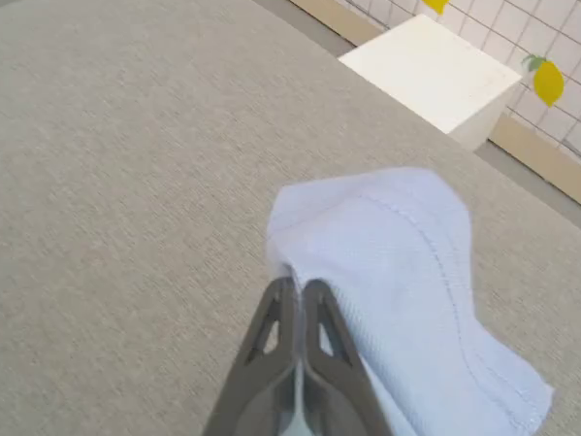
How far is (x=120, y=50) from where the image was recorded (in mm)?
398

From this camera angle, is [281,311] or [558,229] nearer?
[281,311]

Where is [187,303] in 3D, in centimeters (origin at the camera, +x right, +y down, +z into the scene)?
(-5.7, 4.8, 26.5)

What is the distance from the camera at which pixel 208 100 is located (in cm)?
36.7

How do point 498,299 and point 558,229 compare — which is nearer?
point 498,299

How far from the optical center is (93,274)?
271 mm

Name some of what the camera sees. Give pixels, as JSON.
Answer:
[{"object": "garment", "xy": [408, 270]}]

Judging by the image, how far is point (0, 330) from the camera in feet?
0.82

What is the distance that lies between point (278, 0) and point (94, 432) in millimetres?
1076

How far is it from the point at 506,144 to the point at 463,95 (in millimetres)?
186

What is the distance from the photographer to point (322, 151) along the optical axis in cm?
34.8

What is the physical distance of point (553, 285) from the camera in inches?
11.93

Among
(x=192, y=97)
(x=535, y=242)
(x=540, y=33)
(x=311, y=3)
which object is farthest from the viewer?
(x=311, y=3)

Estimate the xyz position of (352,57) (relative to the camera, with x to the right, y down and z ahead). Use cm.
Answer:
(10.1, -26.0, 79.9)

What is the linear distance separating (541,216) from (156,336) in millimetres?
275

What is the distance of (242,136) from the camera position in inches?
13.68

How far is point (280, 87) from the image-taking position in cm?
38.9

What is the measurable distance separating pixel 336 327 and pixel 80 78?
355mm
